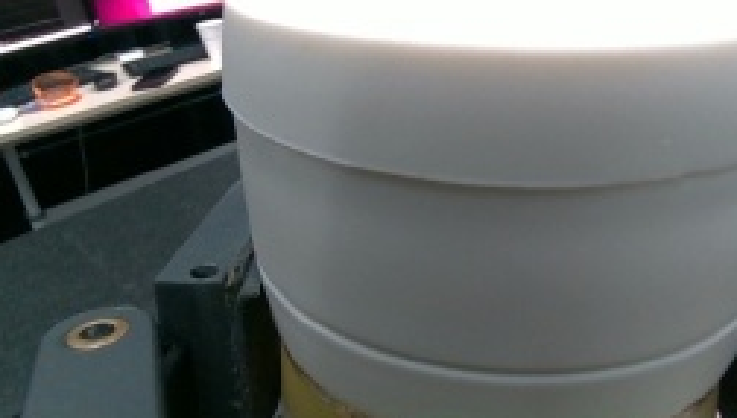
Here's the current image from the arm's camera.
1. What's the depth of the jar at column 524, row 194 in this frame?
It's about 0.048 m away.
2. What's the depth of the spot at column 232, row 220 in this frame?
It's about 0.090 m away.
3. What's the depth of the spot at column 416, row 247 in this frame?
It's about 0.053 m away.
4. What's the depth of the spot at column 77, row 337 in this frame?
It's about 0.072 m away.
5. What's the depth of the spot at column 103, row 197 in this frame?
It's about 1.842 m away.
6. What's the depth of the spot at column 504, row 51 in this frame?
It's about 0.045 m away.
